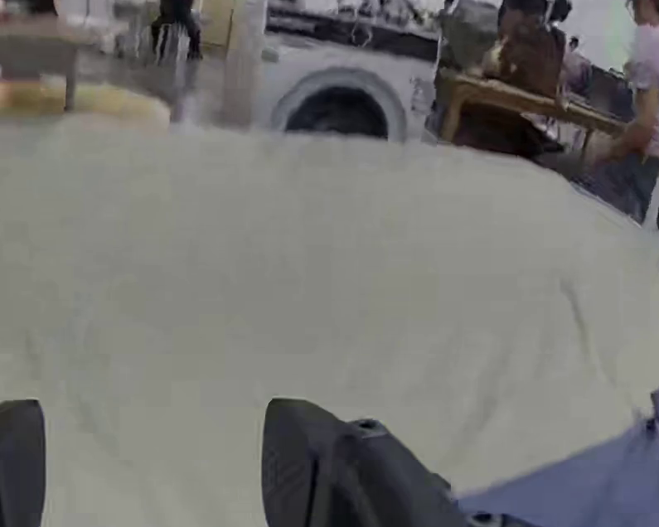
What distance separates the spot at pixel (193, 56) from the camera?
225.5 in
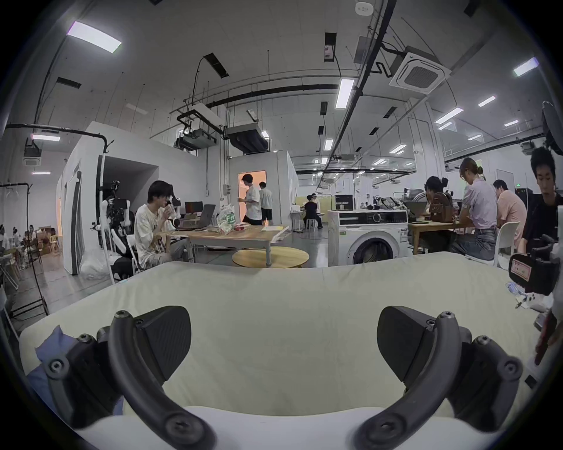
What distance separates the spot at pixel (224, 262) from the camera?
109.6 in
